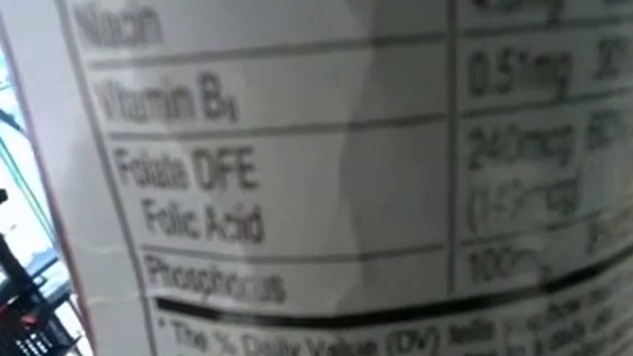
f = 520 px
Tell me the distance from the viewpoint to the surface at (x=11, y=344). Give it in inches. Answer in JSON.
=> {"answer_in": 89.2}
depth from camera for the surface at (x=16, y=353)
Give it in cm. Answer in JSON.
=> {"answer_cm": 229.1}
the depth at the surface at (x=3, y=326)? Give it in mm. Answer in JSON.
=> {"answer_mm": 2233}
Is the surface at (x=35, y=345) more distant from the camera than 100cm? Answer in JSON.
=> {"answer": true}
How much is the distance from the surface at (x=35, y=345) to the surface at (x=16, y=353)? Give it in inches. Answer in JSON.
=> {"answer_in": 3.4}
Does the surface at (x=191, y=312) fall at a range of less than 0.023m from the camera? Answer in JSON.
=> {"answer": false}
